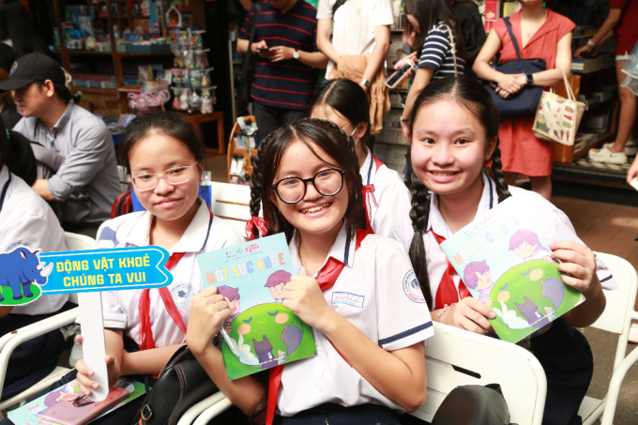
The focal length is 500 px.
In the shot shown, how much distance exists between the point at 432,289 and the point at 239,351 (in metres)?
0.58

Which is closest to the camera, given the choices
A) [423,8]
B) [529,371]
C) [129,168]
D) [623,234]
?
[529,371]

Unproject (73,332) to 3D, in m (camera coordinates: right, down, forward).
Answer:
(-1.24, 0.61, 2.51)

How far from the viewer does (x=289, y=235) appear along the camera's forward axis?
140 cm

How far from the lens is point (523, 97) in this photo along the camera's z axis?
2859mm

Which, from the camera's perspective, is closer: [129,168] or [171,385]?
[171,385]

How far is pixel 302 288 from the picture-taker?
1113 millimetres

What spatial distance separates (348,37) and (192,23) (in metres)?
3.05

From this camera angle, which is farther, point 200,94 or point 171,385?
point 200,94

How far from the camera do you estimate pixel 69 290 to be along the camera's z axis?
1.10 metres

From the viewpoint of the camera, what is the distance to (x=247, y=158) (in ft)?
13.0

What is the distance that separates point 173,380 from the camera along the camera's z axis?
116cm

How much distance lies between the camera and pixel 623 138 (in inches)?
165

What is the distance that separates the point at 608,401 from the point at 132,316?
134 cm

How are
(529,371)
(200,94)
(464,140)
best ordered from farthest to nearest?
(200,94)
(464,140)
(529,371)

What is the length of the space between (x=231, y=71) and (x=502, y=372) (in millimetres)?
5576

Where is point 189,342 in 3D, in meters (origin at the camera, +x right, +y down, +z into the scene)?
(-0.30, 0.30, 1.15)

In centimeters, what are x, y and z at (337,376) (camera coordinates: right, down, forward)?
(4, 38, 114)

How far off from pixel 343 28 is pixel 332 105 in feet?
5.16

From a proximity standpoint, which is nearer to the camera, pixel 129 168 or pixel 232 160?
pixel 129 168

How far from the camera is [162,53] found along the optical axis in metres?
5.94

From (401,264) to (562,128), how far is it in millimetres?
2031

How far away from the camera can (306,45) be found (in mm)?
3674
